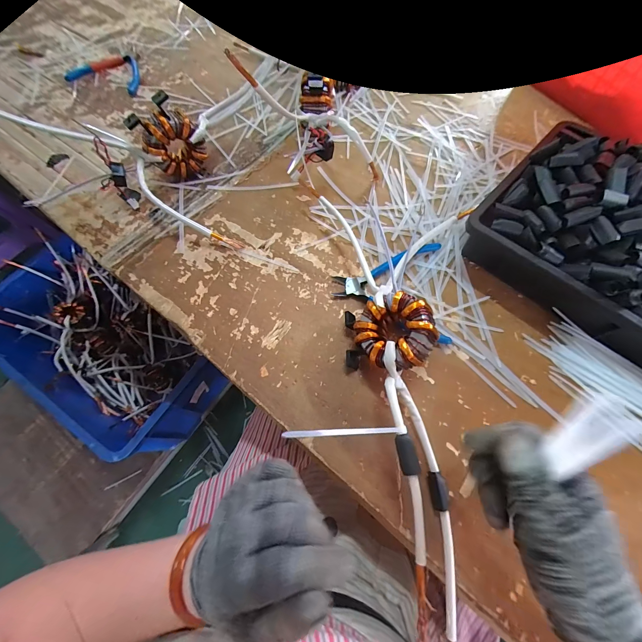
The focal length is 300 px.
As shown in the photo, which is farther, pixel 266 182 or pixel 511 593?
pixel 266 182

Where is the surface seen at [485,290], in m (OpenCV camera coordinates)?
(0.206, -0.038, 0.369)

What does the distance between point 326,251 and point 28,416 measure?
1.197 meters

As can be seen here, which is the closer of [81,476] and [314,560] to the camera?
[314,560]

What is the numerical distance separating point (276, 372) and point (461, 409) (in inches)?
7.95

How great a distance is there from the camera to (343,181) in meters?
0.446

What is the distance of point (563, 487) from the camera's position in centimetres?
18.8

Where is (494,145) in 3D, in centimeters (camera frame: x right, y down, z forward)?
(27.6, -27.9, 46.9)

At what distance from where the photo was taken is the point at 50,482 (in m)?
0.835

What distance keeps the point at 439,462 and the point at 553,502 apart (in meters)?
0.116

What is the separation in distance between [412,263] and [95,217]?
0.447m

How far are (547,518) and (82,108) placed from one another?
2.729 feet

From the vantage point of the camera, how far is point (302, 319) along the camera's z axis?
356 millimetres

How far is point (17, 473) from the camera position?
2.780 feet

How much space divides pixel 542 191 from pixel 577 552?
1.093 feet

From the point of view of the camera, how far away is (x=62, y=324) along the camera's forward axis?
82.4cm

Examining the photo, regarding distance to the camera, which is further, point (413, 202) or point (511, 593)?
point (413, 202)

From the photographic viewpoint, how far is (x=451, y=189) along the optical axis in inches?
16.82

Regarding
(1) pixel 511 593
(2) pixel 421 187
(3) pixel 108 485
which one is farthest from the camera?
(3) pixel 108 485

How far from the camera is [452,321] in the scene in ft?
1.149

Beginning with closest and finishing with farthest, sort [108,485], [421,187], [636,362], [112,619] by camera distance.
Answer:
[112,619]
[636,362]
[421,187]
[108,485]

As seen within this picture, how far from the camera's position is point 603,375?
30.9cm

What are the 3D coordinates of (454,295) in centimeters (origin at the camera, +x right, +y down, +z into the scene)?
(16.4, -3.1, 36.2)
